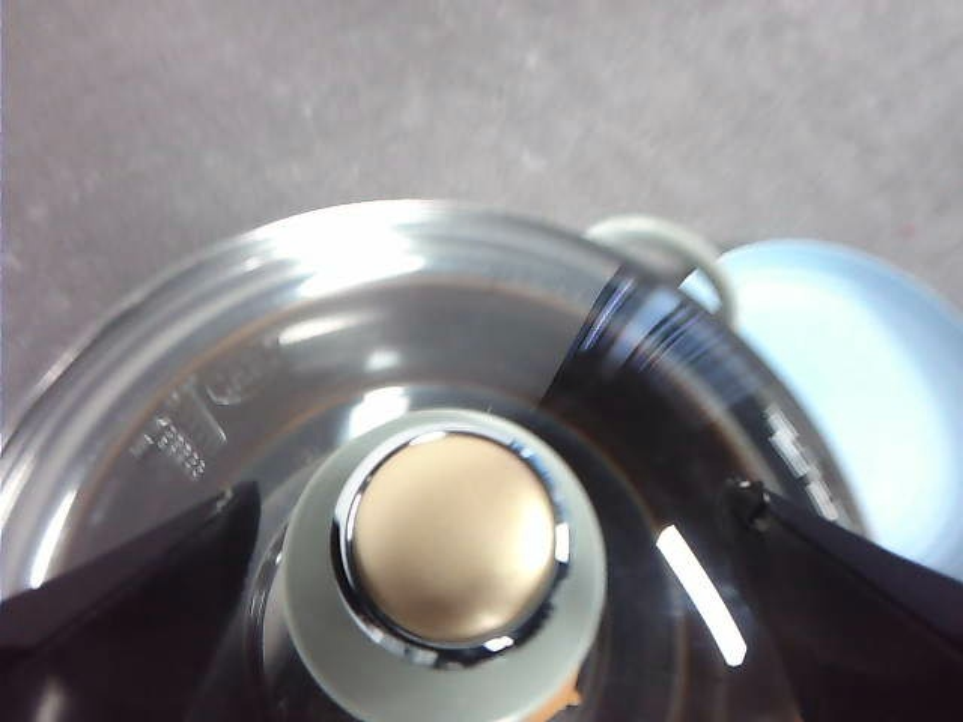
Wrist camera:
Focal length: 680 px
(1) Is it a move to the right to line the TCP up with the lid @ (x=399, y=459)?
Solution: no
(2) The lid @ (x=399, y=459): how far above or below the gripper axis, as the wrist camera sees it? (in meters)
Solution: up by 0.006 m
